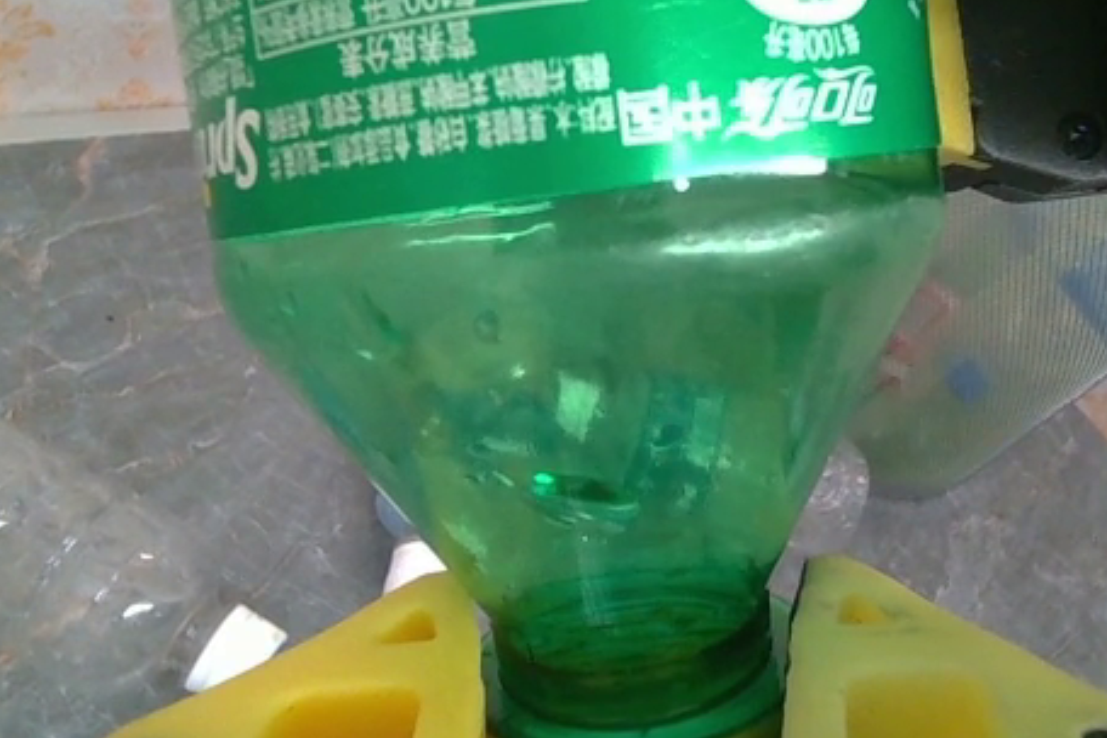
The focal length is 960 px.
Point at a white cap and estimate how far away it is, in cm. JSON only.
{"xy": [246, 642], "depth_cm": 32.8}
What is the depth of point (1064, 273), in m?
0.41
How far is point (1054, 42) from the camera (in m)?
0.12
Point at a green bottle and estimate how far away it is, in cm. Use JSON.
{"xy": [552, 35], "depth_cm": 5.4}
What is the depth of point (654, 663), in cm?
6.9
